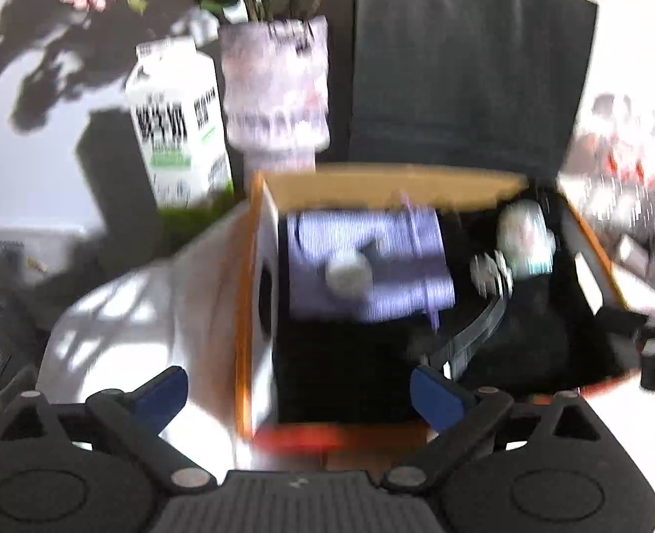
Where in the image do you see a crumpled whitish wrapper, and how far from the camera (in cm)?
(526, 240), 30.3 cm

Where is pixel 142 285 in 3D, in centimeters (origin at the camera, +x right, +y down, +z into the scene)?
(-15.9, 1.6, 29.0)

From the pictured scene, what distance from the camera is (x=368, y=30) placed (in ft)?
0.993

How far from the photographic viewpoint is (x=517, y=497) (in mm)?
48

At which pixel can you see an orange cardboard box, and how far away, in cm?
[254,293], 25.2 cm

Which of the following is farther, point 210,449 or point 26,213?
point 26,213

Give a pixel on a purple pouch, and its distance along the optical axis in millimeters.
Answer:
[402, 274], 317 millimeters

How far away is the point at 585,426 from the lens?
0.070 meters

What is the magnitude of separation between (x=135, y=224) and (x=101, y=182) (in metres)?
0.112

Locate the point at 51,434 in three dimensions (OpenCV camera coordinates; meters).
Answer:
(-0.061, 0.037, 0.059)

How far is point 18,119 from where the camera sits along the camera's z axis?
49.6cm

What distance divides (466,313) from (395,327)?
6.5cm

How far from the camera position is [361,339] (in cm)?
28.2

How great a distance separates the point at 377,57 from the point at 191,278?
272mm

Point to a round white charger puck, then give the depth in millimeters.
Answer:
[348, 268], 316 millimeters

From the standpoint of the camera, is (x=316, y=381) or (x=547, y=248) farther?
(x=547, y=248)

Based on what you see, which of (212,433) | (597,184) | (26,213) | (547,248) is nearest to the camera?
(212,433)

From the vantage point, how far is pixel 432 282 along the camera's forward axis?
1.027ft

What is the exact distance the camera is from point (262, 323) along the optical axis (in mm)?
256

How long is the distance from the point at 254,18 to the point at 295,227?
212 millimetres

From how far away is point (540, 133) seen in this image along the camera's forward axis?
0.338 meters
